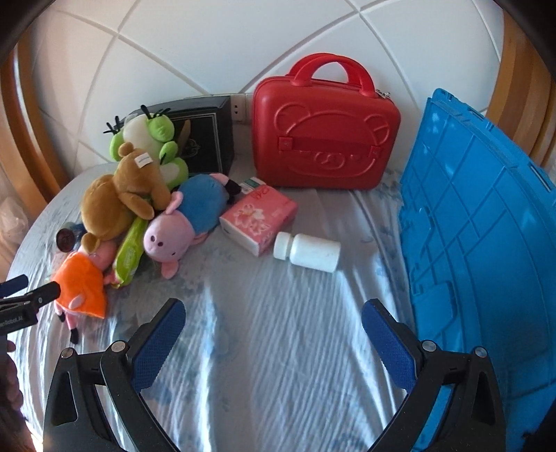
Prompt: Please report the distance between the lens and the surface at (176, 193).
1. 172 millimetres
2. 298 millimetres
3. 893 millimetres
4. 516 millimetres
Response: 2

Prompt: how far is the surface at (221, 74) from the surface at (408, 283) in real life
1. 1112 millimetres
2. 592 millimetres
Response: 2

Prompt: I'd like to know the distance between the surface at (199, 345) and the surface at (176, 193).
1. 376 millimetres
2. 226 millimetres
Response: 2

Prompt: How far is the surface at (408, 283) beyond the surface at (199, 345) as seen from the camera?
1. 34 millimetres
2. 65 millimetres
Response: 2

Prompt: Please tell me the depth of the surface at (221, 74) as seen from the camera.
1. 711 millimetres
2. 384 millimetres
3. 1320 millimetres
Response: 2

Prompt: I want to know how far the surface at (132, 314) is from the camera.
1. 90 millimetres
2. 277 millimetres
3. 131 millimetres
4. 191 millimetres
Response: 2

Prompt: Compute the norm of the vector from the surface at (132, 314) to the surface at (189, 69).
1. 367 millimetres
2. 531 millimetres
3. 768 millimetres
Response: 2

